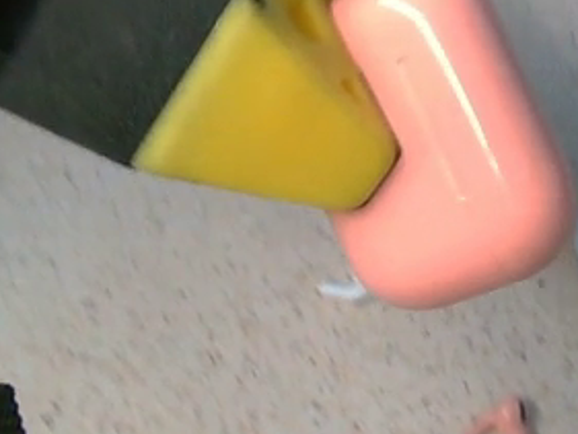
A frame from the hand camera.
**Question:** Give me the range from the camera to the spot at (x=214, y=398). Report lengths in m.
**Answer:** 0.381

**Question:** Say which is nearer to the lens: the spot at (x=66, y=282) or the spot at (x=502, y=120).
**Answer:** spot at (x=502, y=120)

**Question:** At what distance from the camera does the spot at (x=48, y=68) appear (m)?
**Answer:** 0.139

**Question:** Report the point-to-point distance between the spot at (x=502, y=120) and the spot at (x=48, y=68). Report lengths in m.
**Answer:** 0.076

